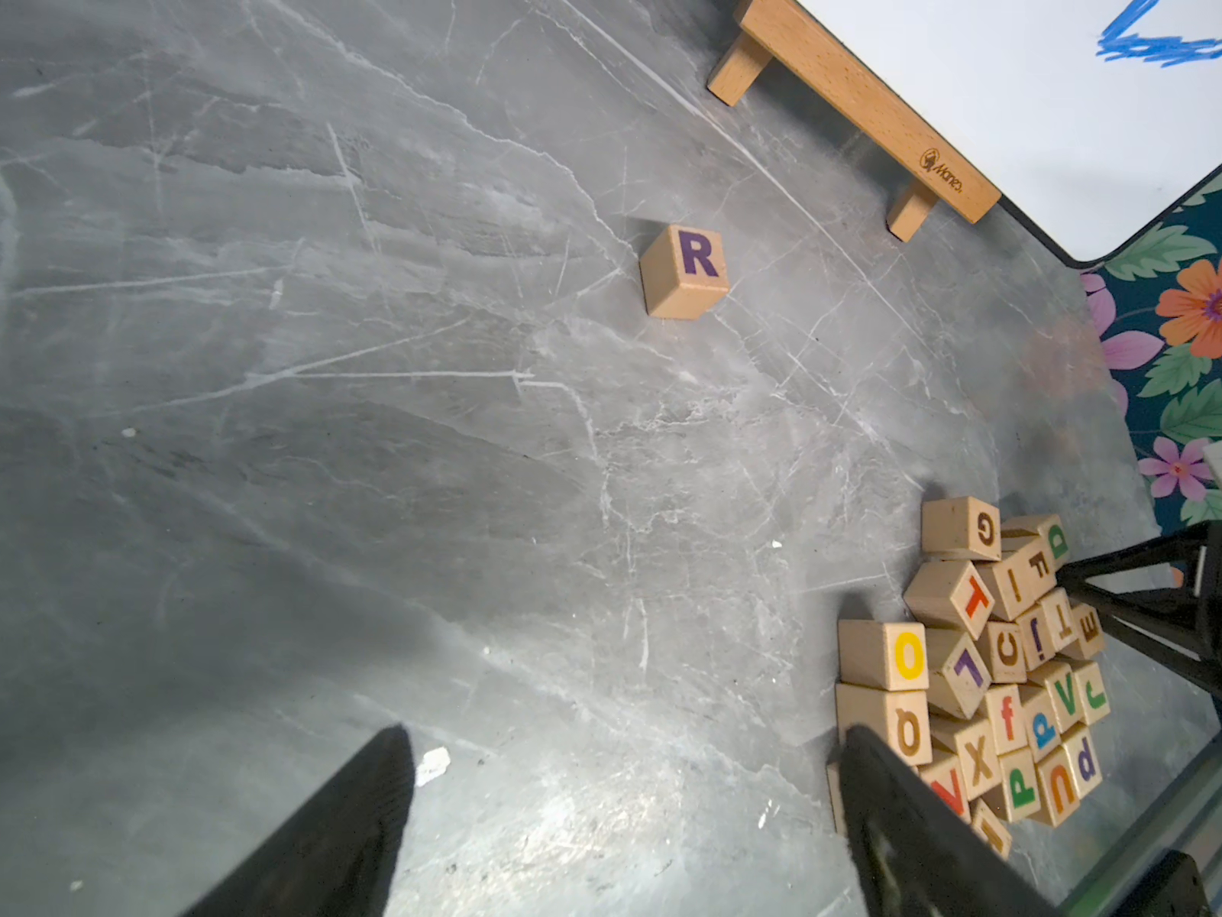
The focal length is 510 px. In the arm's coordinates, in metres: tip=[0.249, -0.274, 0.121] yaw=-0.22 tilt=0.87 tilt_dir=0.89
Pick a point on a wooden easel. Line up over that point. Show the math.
Wooden easel: pixel (783, 33)
Where the gripper would land: (496, 688)
Offset right in the image ≈ 0.114 m
Offset up in the image ≈ 0.297 m
Image right, in the arm's axes = (cos(yaw), sin(yaw)) = (cos(-0.22), sin(-0.22)) = (0.976, -0.218)
Image up, in the arm's axes = (-sin(yaw), cos(yaw)) = (0.218, 0.976)
Move = offset right · image right + offset up · image up = 0.114 · (0.976, -0.218) + 0.297 · (0.218, 0.976) = (0.176, 0.265) m
Target = tip + move = (0.249, -0.274) + (0.176, 0.265) = (0.425, -0.009) m
Length of the move = √(0.176² + 0.265²) = 0.318 m
Lined up already (within 0.02 m)? 0.318 ≥ 0.02, so no
